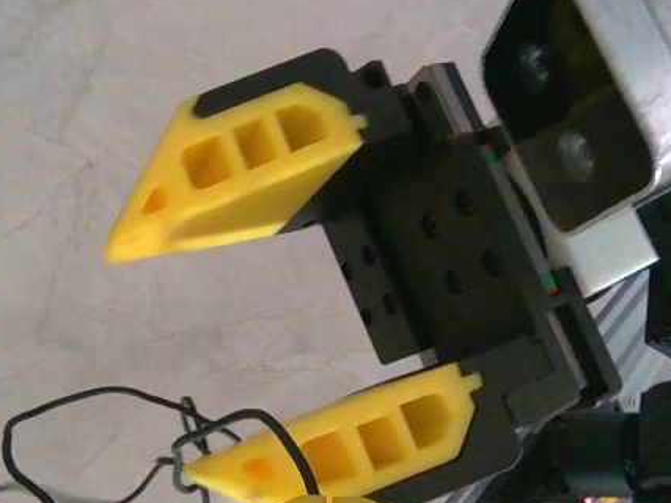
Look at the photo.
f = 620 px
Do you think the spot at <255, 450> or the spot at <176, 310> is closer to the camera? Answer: the spot at <255, 450>
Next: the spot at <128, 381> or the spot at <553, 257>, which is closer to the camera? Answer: the spot at <553, 257>
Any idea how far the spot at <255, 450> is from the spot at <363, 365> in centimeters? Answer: 25.7 cm
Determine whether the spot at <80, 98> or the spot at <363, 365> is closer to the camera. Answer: the spot at <80, 98>
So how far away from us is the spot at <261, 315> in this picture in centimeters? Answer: 34.2 cm
